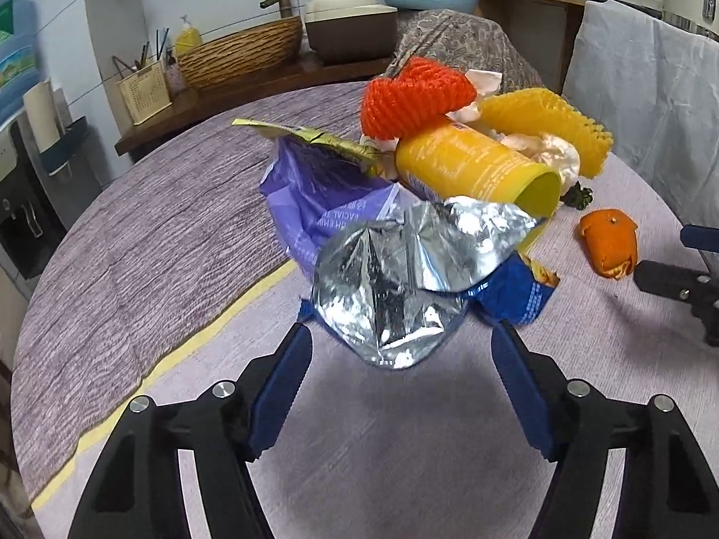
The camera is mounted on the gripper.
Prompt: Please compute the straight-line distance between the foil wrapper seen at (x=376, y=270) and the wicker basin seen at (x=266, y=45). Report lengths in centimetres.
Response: I'd say 76.7 cm.

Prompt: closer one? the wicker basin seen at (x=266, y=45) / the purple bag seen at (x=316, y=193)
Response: The purple bag is nearer.

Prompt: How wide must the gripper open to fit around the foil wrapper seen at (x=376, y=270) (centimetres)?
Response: That'd be about 6.2 cm.

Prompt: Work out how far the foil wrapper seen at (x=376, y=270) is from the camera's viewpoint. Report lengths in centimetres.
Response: 14.6 cm.

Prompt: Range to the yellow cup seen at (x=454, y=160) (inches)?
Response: Somewhere near 7.9 in.

